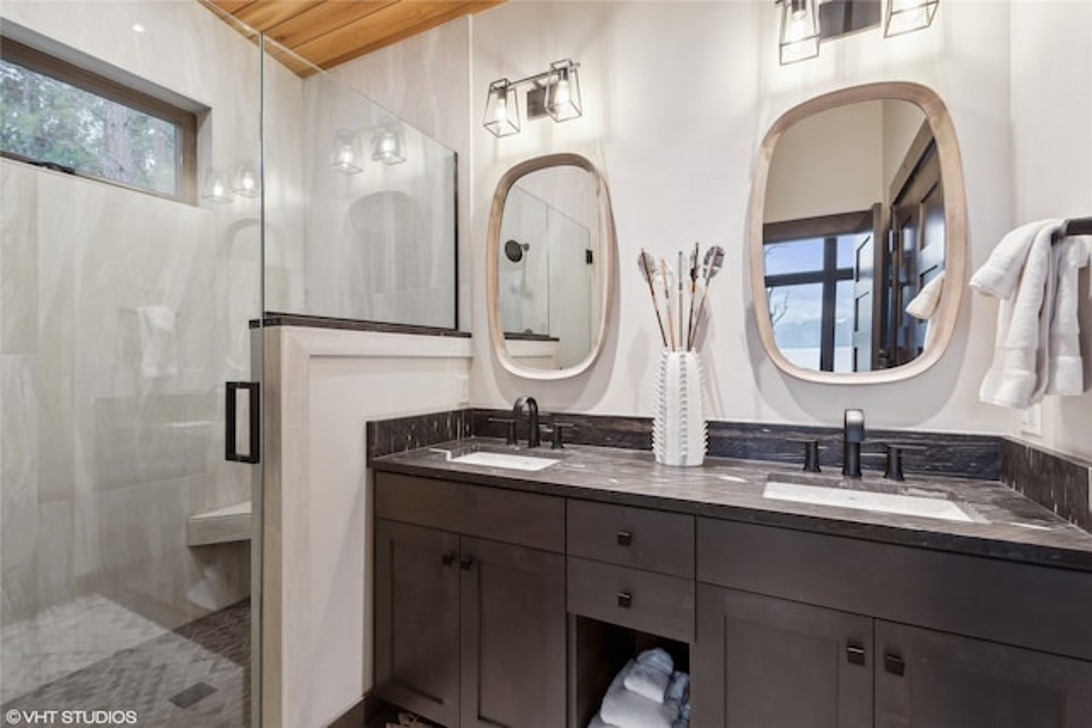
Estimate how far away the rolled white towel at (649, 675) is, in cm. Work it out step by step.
Endpoints: (661, 648), (642, 696)
Actual size ≈ 15.7 cm
Size in the image = √((661 − 642)² + (696 − 648)²) = 52 px
Focal length ≈ 480 px
Depth = focal length × actual size / size in the image = 480 × 15.7 / 52 = 144.9 cm
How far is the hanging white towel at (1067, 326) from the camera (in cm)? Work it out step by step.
Endpoints: (1073, 236), (1068, 396)
Actual size ≈ 32.0 cm
Size in the image = √((1073 − 1068)² + (396 − 236)²) = 160 px
Depth = focal length × actual size / size in the image = 480 × 32.0 / 160 = 96.0 cm
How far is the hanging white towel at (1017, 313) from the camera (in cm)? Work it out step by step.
Endpoints: (1026, 223), (998, 406)
Actual size ≈ 38.1 cm
Size in the image = √((1026 − 998)² + (406 − 223)²) = 185 px
Depth = focal length × actual size / size in the image = 480 × 38.1 / 185 = 98.9 cm
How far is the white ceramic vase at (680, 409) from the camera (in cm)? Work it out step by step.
Endpoints: (680, 350), (679, 466)
Actual size ≈ 38.0 cm
Size in the image = √((680 − 679)² + (466 − 350)²) = 116 px
Depth = focal length × actual size / size in the image = 480 × 38.0 / 116 = 157.2 cm
